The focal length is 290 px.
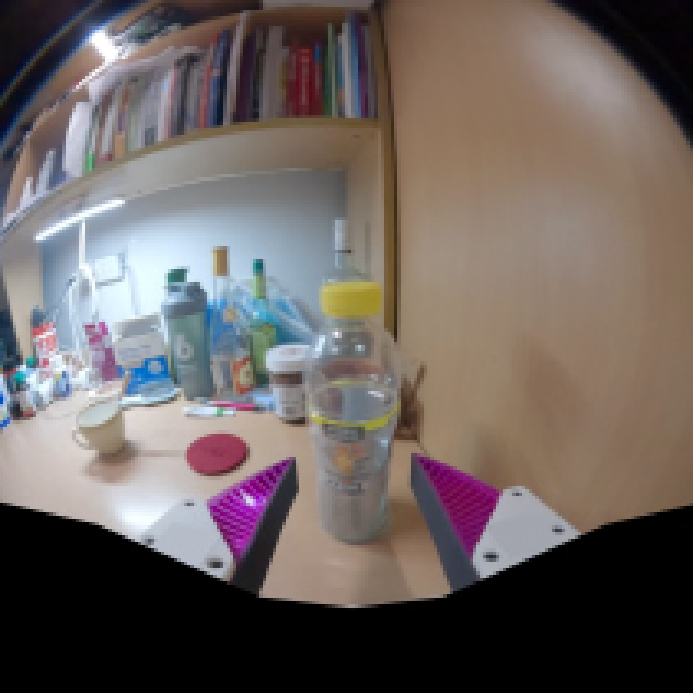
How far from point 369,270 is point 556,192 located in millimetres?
388

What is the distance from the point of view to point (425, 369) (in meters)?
0.368

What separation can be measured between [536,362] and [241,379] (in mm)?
472

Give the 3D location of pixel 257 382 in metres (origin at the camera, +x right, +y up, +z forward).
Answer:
(-0.176, -0.071, 0.548)

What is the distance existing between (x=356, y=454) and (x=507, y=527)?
0.135 metres

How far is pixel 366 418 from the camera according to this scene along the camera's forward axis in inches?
7.30

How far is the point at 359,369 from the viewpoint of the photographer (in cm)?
18.1

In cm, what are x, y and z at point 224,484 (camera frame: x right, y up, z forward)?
(-15.2, -17.1, 30.4)

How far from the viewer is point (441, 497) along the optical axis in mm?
99

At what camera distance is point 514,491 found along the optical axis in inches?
3.52

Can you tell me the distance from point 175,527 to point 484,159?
0.314 metres

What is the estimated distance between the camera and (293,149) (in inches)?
17.09

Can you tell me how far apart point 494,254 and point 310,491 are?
1.025 ft

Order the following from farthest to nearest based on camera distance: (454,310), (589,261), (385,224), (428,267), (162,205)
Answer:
(162,205), (385,224), (428,267), (454,310), (589,261)

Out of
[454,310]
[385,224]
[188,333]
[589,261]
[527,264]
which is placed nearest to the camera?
[589,261]

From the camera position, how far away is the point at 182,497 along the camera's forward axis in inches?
10.57

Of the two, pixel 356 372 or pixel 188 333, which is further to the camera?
pixel 188 333

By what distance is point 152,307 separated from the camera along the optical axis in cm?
69.9

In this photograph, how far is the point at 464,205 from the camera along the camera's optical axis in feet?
0.775

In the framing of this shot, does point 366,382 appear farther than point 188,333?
No

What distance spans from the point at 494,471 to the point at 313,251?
69.1 cm

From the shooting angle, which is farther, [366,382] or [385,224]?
[385,224]

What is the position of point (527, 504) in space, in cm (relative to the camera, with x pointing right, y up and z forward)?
(6.6, -5.8, 7.7)
